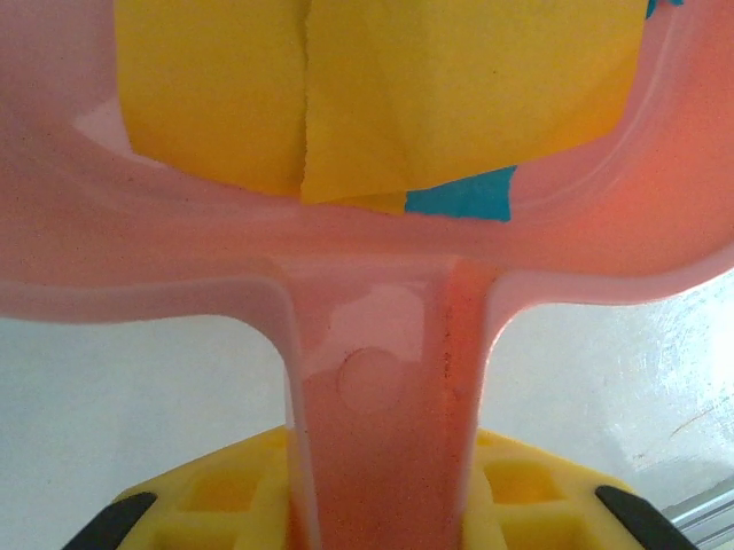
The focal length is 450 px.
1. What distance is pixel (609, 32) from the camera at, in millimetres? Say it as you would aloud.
seventy-four millimetres
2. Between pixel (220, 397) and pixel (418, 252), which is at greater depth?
pixel (220, 397)
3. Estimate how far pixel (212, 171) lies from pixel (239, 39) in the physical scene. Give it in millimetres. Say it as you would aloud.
twenty-one millimetres
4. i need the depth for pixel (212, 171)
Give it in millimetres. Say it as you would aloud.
seventy-five millimetres
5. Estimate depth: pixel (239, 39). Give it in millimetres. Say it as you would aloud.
sixty-eight millimetres
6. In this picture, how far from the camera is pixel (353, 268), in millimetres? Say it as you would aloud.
fifty-nine millimetres
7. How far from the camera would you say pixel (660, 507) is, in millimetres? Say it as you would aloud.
two hundred twenty-three millimetres
